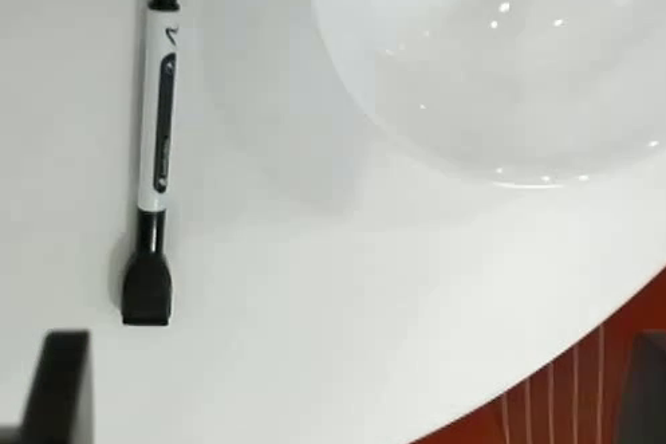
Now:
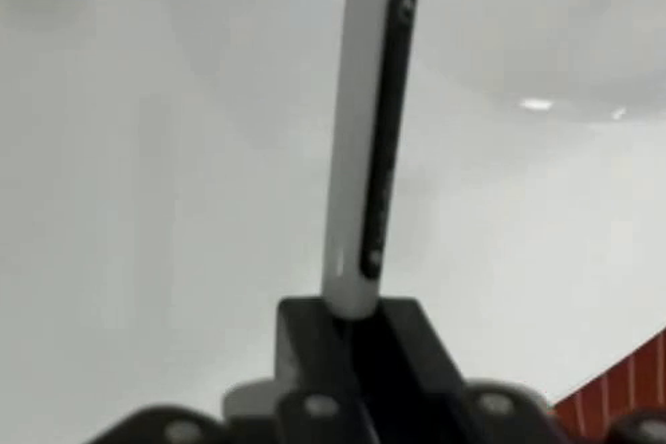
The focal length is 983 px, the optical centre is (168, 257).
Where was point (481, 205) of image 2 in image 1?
[434, 247]
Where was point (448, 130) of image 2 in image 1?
[411, 187]
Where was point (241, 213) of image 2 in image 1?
[246, 245]
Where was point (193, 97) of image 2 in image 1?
[216, 151]
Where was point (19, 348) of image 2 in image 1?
hidden
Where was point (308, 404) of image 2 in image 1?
on the gripper
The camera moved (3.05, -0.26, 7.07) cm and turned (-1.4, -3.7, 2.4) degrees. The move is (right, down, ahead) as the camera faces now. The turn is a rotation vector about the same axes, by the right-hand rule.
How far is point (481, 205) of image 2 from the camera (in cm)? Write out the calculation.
Same point in image 1: (434, 247)
Lens distortion: small
Corrected for the turn = (434, 247) rotated by (1.4, 3.7, -2.4) degrees = (502, 210)
Disparity in x = 502 - 481 = 21 px
Pixels from centre = 502 - 168 = 334 px
Depth = (focal length · move right - pixels from centre · move ahead) / disparity = (983 · 3.05 - 334 · 7.07) / 21 = (2998.15 - 2361.38) / 21 = 636.77 / 21 = 30.3 cm
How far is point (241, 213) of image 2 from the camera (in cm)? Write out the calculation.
Same point in image 1: (246, 245)
Lens distortion: small
Corrected for the turn = (246, 245) rotated by (1.4, 3.7, -2.4) degrees = (309, 216)
Disparity in x = 309 - 241 = 68 px
Pixels from centre = 309 - 168 = 141 px
Depth = (focal length · move right - pixels from centre · move ahead) / disparity = (983 · 3.05 - 141 · 7.07) / 68 = (2998.15 - 996.87) / 68 = 2001.28 / 68 = 29.4 cm
